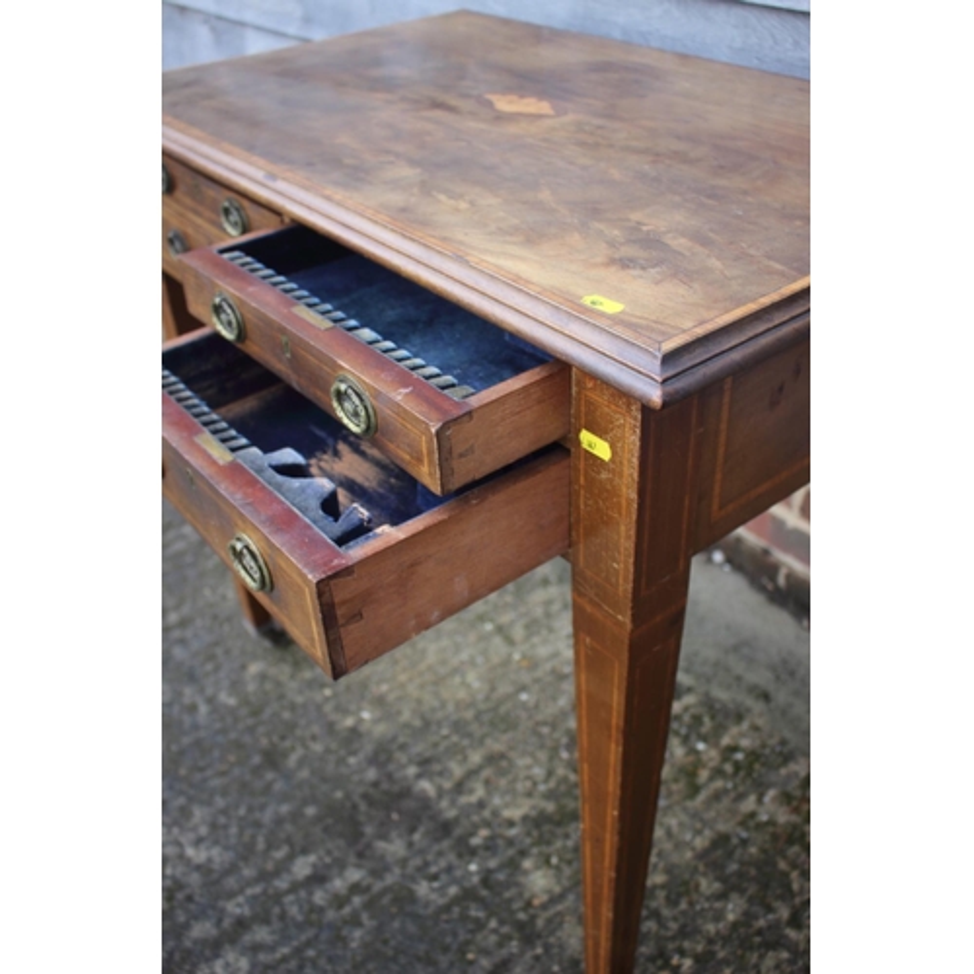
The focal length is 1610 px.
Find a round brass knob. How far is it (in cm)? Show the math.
Pixel: (353, 406)
Opposite edges: (337, 376), (371, 435)
Size in the image = sqrt((371 - 337)^2 + (435 - 376)^2) = 68 px
Real size: about 5.0 cm
Distance from the camera = focal length * real size / size in the image = 1610 * 5.0 / 68 = 118.4 cm
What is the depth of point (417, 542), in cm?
116.3
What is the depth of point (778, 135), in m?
1.436
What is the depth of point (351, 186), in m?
1.364
